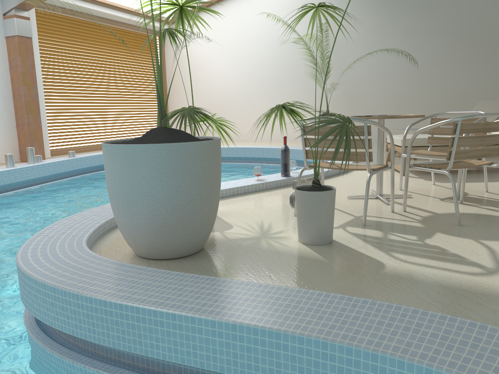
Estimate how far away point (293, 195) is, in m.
3.605
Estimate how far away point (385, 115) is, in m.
3.615
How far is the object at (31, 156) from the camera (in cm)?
677.7
